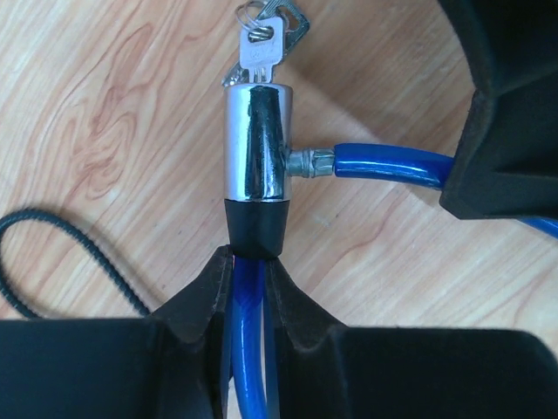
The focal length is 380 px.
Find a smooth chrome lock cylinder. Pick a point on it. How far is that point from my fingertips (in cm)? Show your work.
Where the fingertips would meet: pixel (249, 260), depth ≈ 14.9 cm
Smooth chrome lock cylinder: pixel (259, 102), depth ≈ 12.1 cm
Ahead = object depth − fingertip depth = 12.1 − 14.9 = -2.8 cm
Right of the fingertips ≈ 0.3 cm
Down from the fingertips ≈ -5.4 cm
Straight-line distance = √(ahead² + right² + down²) = √((-2.8)² + 0.3² + (-5.4)²) = 6.1 cm
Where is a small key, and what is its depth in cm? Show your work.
Position in the image: (261, 52)
Opposite edges: (240, 49), (284, 49)
Span in the image = 284 − 240 = 44 px
Actual span ≈ 1.5 cm
Distance from the camera = focal length × actual span / span in the image = 380 × 1.5 / 44 = 13.0 cm
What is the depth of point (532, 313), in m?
0.15
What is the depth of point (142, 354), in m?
0.04
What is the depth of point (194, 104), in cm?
16.0
